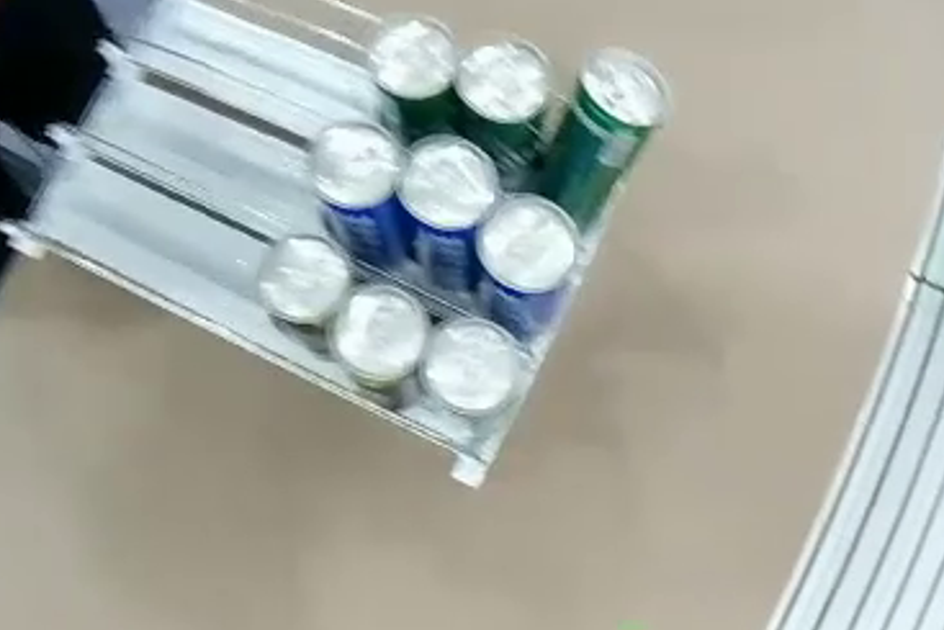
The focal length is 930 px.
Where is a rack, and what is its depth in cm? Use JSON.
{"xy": [168, 191], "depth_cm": 64.8}
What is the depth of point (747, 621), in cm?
57.1
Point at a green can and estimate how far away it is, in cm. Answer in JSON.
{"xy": [618, 101], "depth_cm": 47.5}
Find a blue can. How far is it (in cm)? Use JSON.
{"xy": [356, 163], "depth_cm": 49.2}
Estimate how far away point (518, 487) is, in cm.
59.9
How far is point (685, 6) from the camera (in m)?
0.63
